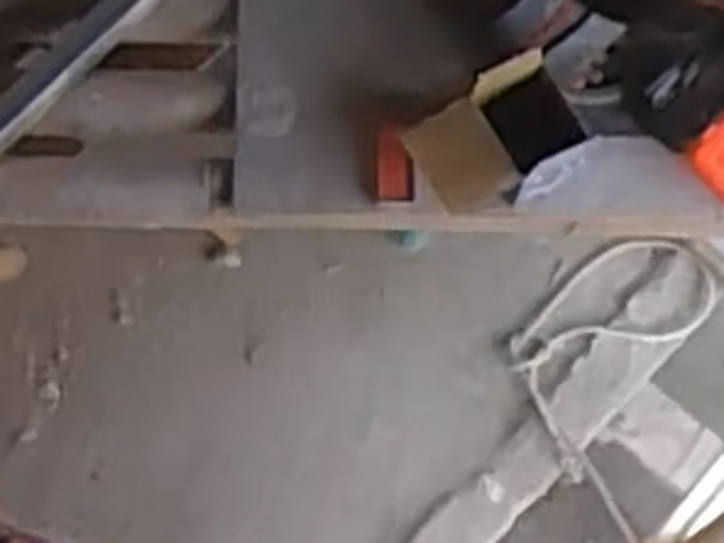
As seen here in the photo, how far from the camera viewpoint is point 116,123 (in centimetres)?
171.1

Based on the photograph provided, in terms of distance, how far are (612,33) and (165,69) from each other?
54.4 centimetres

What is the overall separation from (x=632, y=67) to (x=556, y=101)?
0.519 ft

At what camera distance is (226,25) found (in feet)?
5.745

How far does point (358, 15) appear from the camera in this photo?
1711 millimetres

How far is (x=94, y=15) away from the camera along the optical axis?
1764mm

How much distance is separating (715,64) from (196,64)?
2.025 ft

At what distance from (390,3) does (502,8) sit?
148 millimetres

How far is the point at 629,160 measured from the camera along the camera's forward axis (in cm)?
164.8

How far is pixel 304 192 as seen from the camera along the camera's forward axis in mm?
1621

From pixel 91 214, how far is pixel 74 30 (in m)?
0.279

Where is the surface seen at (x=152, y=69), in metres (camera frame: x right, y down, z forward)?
(-0.261, -0.252, 1.744)

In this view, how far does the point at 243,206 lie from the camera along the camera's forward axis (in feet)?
5.293

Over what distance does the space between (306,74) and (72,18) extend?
0.331 metres

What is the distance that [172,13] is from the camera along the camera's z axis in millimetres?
1749

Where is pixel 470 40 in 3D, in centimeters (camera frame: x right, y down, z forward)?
(12.8, -27.4, 168.0)

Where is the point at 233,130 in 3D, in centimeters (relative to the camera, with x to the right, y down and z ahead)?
(-15.4, -16.8, 167.7)

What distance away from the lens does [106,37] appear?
5.717 ft
